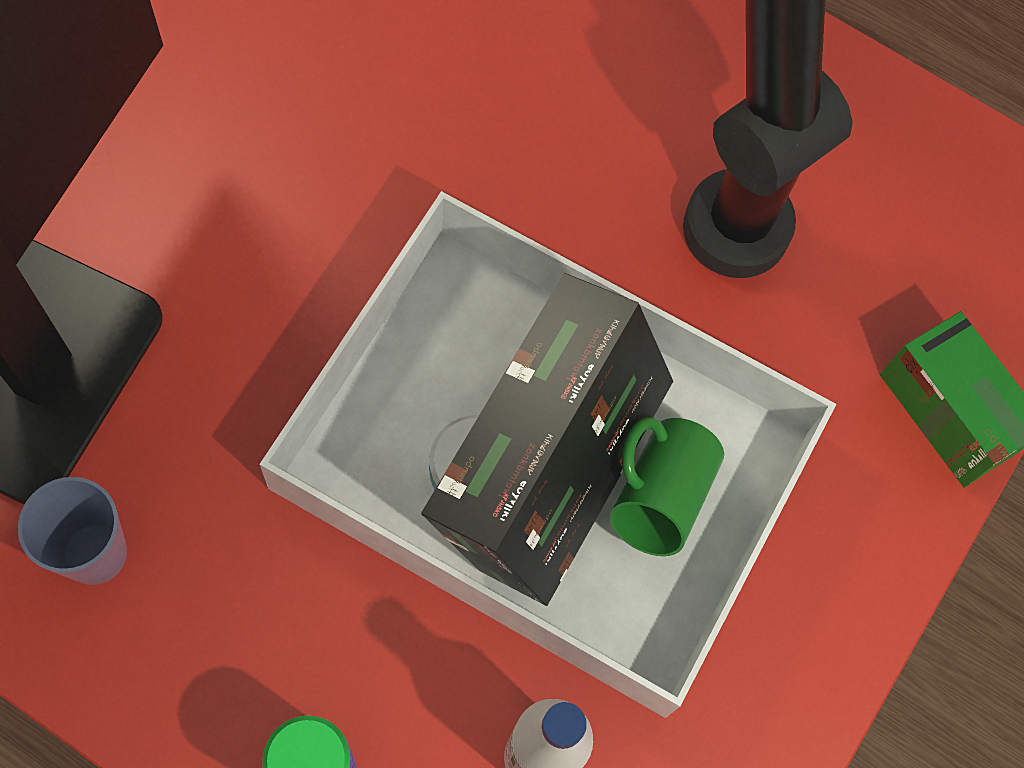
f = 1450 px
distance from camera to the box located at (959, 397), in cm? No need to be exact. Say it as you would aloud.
One hundred twenty-seven centimetres.
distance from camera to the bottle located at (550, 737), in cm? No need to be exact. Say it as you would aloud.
One hundred centimetres.
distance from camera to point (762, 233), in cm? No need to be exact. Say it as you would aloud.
One hundred thirty-five centimetres.
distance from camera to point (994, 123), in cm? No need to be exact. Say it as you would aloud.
One hundred forty-six centimetres.
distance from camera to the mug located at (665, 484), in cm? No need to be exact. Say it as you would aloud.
One hundred twenty-one centimetres.
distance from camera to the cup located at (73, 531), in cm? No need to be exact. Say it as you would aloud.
One hundred twenty-five centimetres.
